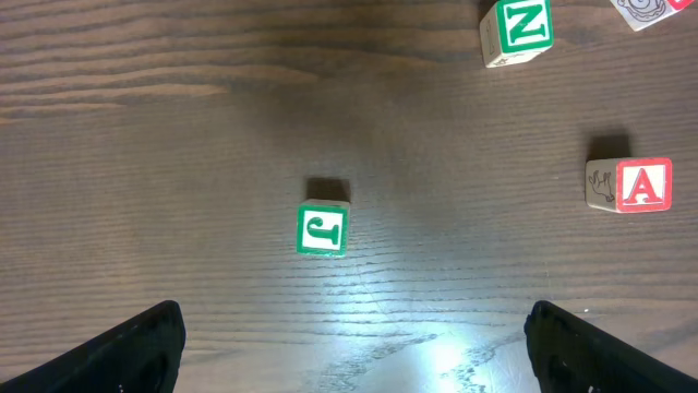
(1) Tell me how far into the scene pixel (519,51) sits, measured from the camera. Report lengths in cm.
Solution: 19.5
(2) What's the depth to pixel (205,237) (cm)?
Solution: 24.6
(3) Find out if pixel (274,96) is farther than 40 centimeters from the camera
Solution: No.
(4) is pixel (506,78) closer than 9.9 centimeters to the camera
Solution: No.
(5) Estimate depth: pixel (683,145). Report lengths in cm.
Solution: 22.4
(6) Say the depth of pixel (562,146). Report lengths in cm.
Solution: 22.8
